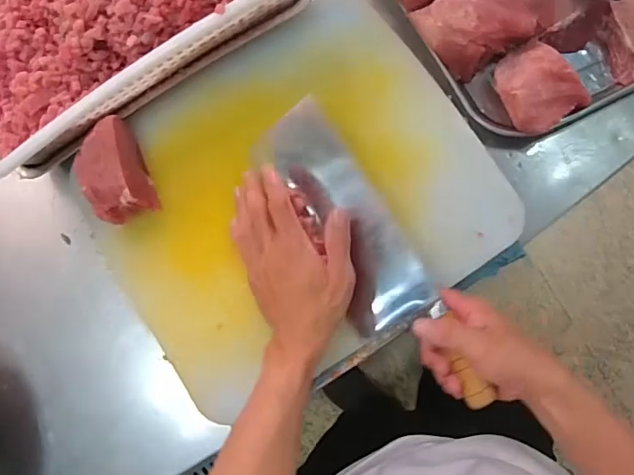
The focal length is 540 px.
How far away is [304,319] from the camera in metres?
0.464

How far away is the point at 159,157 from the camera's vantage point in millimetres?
557

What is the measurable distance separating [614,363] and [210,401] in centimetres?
129.2

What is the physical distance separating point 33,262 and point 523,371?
21.65 inches

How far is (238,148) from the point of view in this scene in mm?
546

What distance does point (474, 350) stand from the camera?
43.5 centimetres

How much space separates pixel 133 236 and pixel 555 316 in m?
1.207

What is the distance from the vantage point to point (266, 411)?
0.433 metres

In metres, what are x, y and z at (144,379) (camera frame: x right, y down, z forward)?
(-0.191, 0.157, 0.557)

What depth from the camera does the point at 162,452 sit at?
0.546 meters

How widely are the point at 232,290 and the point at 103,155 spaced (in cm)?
18.7

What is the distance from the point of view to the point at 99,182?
491mm

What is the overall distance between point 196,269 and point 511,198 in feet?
1.085

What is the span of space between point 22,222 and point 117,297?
166mm

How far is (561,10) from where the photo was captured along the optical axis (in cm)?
51.8

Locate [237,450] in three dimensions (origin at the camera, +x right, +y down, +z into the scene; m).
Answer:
(-0.066, 0.176, 0.416)

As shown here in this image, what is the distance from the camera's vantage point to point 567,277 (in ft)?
4.622

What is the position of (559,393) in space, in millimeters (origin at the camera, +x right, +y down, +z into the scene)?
(206, 130, 407)
